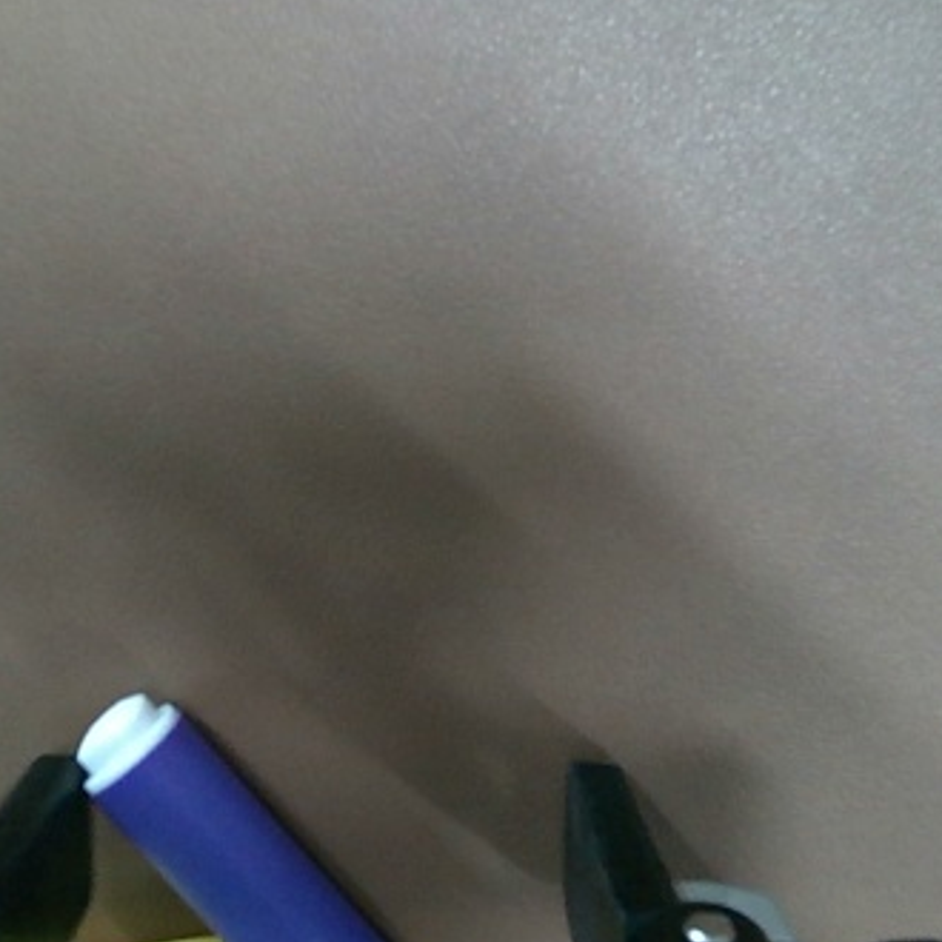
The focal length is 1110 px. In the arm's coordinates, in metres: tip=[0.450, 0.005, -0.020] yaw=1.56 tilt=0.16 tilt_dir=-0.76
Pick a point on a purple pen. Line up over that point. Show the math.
Purple pen: pixel (286, 897)
Spot straight below the gripper: (324, 810)
Offset right in the picture ~ -0.002 m
Offset up in the picture ~ -0.001 m
Picture right, in the arm's axes = (cos(yaw), sin(yaw)) = (cos(1.56), sin(1.56)) = (0.011, 1.000)
Picture up, in the arm's axes = (-sin(yaw), cos(yaw)) = (-1.000, 0.011)
Move = offset right * picture right + offset up * picture up = -0.002 * (0.011, 1.000) + (-0.001) * (-1.000, 0.011) = (0.001, -0.002) m
New position = tip + move = (0.450, 0.005) + (0.001, -0.002) = (0.451, 0.003) m
Distance to move = sqrt(0.001**2 + (-0.002)**2) = 0.002 m
Lined up already (within 0.02 m)? 0.002 < 0.02, so yes
